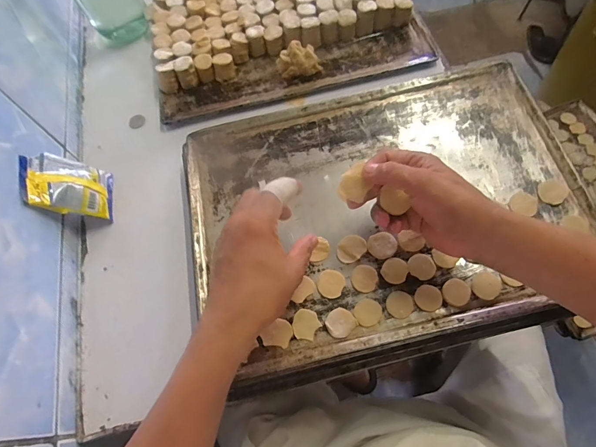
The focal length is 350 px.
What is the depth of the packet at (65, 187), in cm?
47.0
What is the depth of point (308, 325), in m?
0.37
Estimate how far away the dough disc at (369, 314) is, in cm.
37.2
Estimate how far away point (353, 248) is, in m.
0.40
